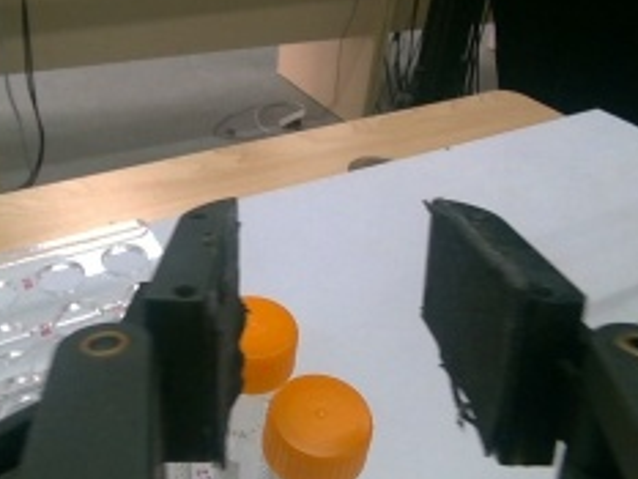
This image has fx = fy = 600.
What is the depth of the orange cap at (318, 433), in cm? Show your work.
Physical span ≈ 2.0 cm
Edge pixels: (266, 423), (368, 443)
Apparent span = √((368 - 266)² + (443 - 423)²) = 104 px
Distance from the camera = focal length × physical span / apparent span = 600 × 2.0 / 104 = 11.5 cm
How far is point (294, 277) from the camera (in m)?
0.330
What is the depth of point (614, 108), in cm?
115.0
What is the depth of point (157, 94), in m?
2.128
